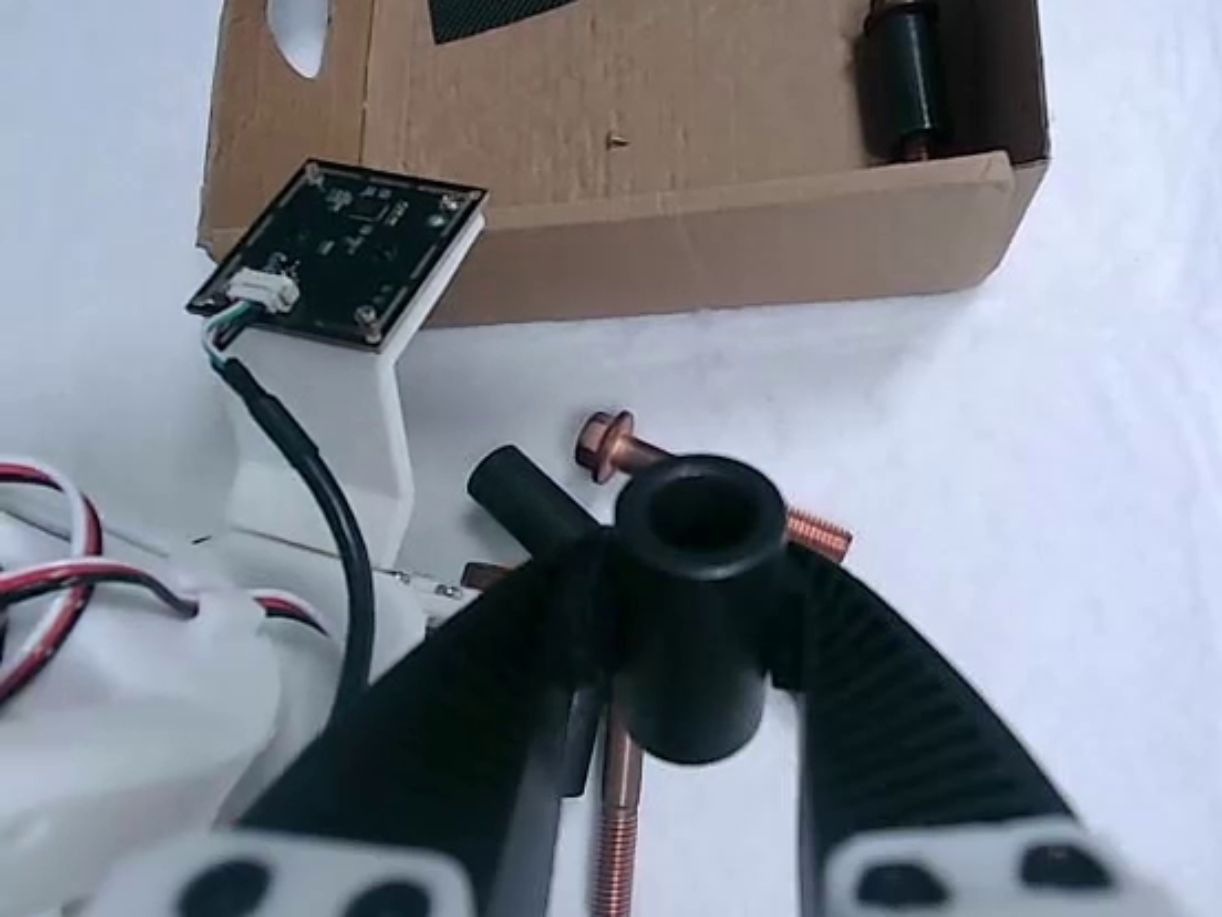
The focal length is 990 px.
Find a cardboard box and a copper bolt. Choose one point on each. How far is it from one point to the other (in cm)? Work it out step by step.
Cardboard box: pixel (705, 49), depth ≈ 29.8 cm
Copper bolt: pixel (607, 448), depth ≈ 25.7 cm
Offset across the image ≈ 12.0 cm
Depth offset = 29.8 − 25.7 = 4.1 cm
Total distance = √(offset across the image² + depth offset²) = √(12.0² + 4.1²) = 12.7 cm
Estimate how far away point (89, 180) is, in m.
0.325
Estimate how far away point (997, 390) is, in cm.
26.0
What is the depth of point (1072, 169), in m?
0.272
